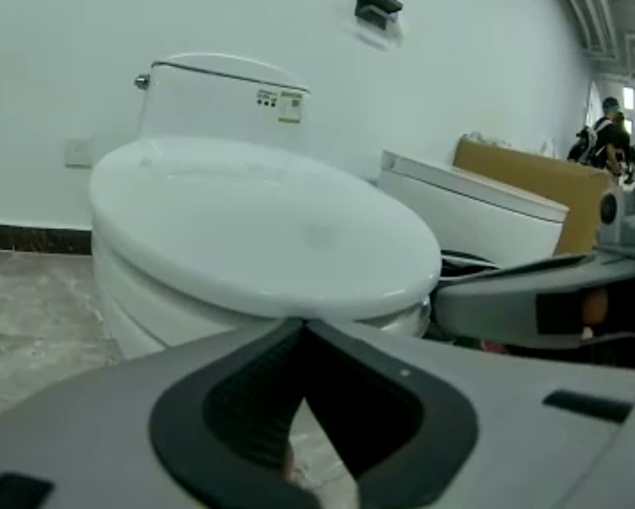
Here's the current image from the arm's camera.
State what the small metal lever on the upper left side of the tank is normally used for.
Flushing the toilet
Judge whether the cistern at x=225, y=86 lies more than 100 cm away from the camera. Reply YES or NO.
NO
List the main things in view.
A white toilet with its lid closed, another white tank-like fixture, a brown cardboard-like panel, a wall plate, a dark wall-mounted fixture, a person in the background and grey-and-black gripper parts.
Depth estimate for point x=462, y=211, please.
roughly 75.4 cm
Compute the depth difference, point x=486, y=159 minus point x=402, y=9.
roughly 43.2 cm
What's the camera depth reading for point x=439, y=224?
roughly 83.6 cm
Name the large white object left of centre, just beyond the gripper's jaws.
A toilet with its lid closed
